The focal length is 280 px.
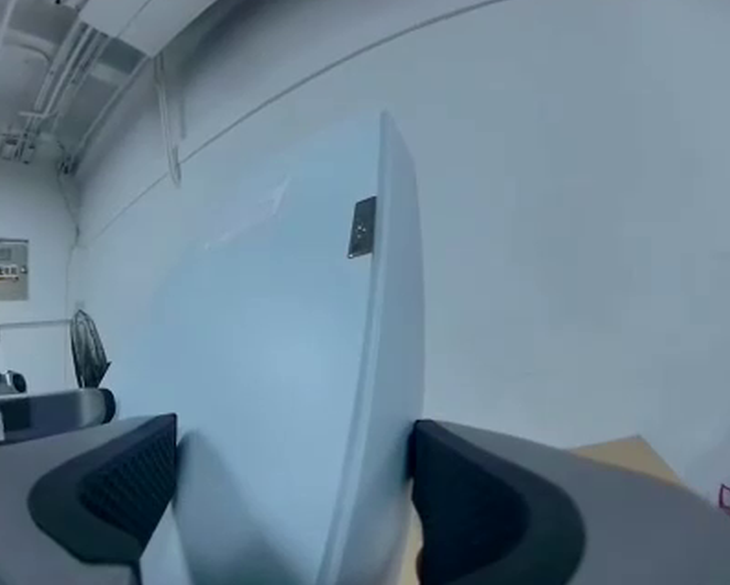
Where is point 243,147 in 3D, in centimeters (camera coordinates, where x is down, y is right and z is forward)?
(-63.3, -50.0, 103.3)

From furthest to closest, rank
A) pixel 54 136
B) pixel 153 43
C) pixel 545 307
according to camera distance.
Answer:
pixel 54 136
pixel 153 43
pixel 545 307

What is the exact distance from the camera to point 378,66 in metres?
0.839

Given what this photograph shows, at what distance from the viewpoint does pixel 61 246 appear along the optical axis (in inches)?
62.99

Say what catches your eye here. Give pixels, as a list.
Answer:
- folder [281,433]

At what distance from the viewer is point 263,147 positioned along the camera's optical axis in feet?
3.267

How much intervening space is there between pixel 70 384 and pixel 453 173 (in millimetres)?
3193

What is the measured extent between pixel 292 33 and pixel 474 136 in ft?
3.151

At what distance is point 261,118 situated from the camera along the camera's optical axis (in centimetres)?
100.1

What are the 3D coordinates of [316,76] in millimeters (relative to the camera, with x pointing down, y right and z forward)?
(-850, -149, 918)

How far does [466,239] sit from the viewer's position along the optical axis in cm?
77.5

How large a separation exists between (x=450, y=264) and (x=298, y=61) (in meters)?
1.023

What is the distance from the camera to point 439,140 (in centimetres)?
78.9

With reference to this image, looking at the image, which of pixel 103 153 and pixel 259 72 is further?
pixel 103 153

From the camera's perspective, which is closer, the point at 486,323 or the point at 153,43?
the point at 486,323

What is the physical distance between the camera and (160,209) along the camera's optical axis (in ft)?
4.037

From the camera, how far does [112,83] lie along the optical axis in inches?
47.75

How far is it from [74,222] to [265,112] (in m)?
2.445
